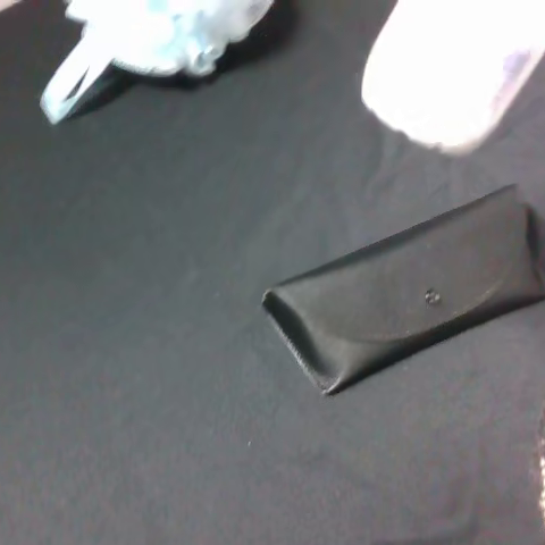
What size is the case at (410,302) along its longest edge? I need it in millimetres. around 181mm
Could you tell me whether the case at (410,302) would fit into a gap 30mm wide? no
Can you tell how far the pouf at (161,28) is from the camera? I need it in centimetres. around 48.4cm
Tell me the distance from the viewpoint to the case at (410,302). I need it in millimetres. around 417mm
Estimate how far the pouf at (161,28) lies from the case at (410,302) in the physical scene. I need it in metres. around 0.254m
